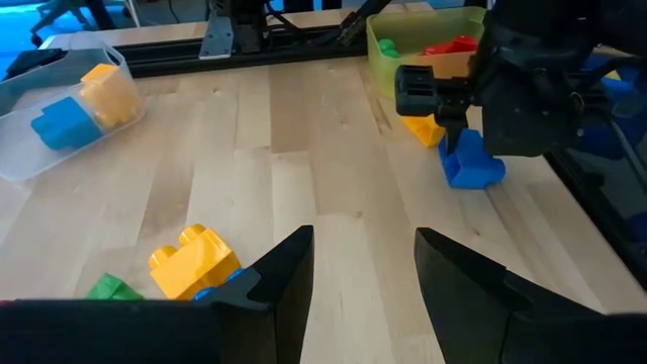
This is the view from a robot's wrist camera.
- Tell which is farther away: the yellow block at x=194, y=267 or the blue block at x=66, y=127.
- The blue block.
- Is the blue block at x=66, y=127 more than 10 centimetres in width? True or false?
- False.
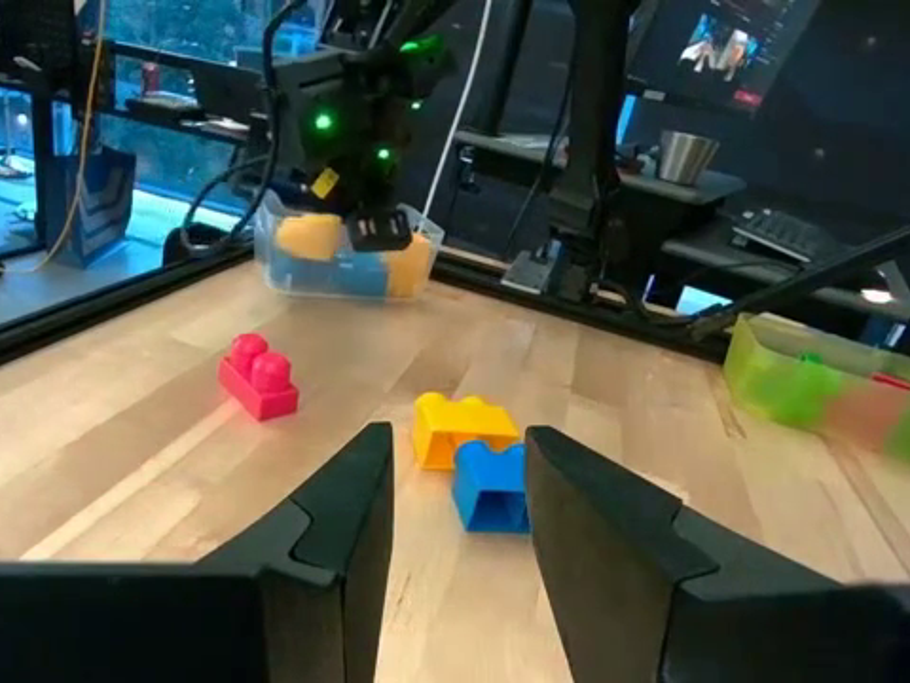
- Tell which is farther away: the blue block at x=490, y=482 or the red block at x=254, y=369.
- The red block.
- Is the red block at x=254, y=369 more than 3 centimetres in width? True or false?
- True.
